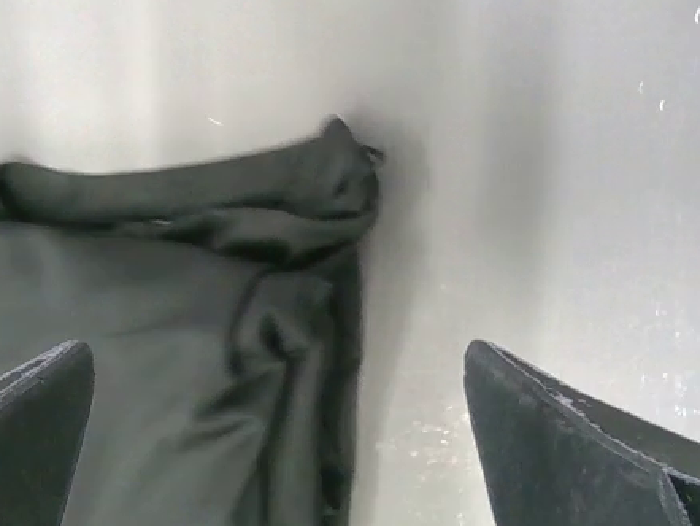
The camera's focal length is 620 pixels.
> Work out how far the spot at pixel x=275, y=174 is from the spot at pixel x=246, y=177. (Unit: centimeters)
1.3 cm.
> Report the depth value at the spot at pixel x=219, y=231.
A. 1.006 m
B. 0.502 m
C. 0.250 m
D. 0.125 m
C
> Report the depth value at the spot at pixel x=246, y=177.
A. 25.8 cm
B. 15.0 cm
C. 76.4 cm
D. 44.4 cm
A
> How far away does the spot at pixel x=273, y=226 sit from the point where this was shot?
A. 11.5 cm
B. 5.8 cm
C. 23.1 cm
C
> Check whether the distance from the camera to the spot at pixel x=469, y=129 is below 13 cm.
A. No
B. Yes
A
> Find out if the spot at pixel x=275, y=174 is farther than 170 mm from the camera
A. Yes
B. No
A
